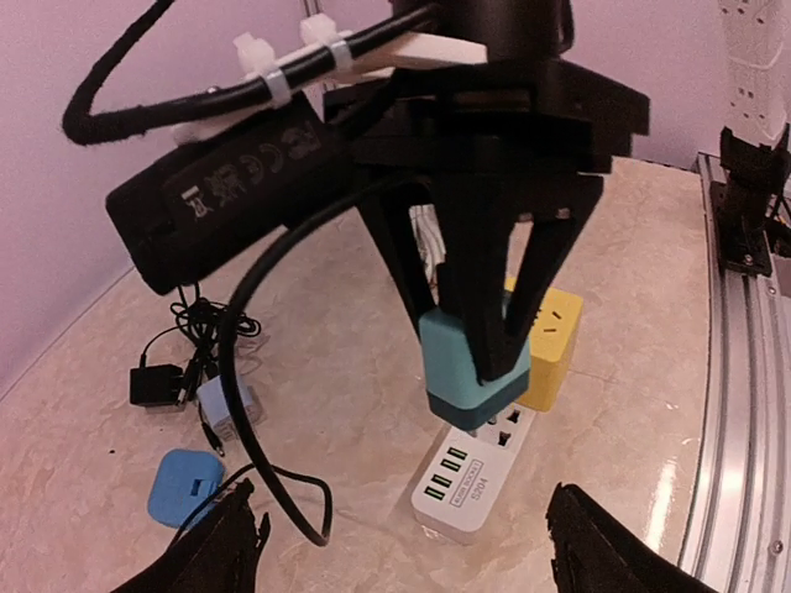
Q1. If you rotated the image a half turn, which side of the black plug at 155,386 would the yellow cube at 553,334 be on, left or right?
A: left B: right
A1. A

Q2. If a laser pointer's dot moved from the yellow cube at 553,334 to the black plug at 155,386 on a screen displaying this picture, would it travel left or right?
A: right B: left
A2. B

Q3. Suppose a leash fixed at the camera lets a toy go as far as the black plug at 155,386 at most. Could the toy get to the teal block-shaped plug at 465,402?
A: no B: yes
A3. B

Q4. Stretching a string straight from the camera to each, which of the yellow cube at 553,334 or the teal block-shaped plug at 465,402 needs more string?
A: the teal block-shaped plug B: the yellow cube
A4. B

